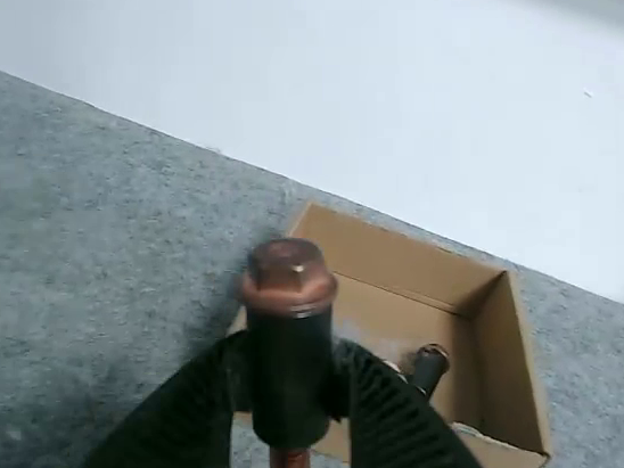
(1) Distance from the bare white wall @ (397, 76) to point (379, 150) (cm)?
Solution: Roughly 7.0 centimeters.
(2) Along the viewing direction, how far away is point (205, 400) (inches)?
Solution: About 3.9 inches from the camera.
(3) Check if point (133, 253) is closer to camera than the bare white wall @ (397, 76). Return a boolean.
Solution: True
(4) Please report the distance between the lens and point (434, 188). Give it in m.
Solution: Roughly 0.506 meters from the viewpoint.
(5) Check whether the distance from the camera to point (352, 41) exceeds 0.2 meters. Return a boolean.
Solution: True
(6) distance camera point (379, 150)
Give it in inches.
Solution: Depth: 19.7 inches.
